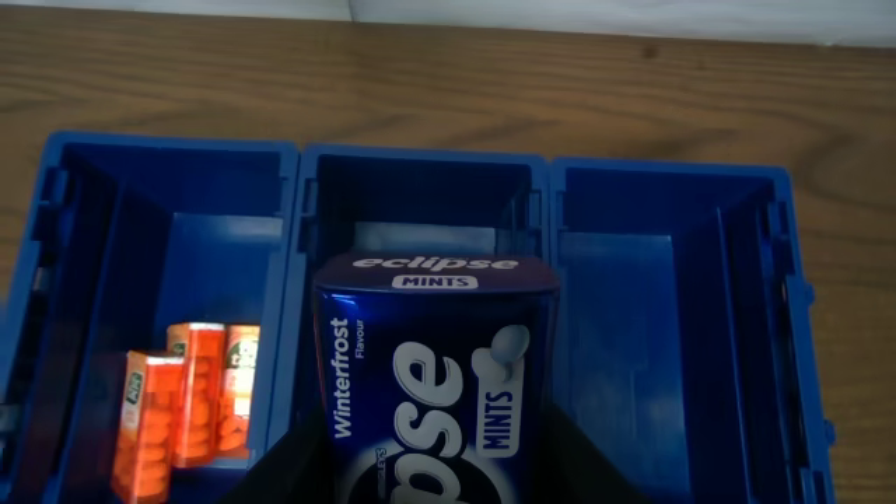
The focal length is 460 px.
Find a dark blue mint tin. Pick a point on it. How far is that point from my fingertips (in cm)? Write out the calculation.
Where the fingertips would meet: at (446, 397), depth ≈ 9.9 cm
Dark blue mint tin: at (434, 324), depth ≈ 6.6 cm
Forward = object depth - fingertip depth = 6.6 - 9.9 = -3.3 cm
Right of the fingertips ≈ -0.2 cm
Down from the fingertips ≈ -2.1 cm
Straight-line distance = √(forward² + right² + down²) = √((-3.3)² + (-0.2)² + (-2.1)²) = 3.9 cm
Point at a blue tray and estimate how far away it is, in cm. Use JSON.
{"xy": [185, 228], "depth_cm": 24.1}
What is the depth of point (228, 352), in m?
0.214
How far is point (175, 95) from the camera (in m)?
0.271
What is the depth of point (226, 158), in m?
0.188
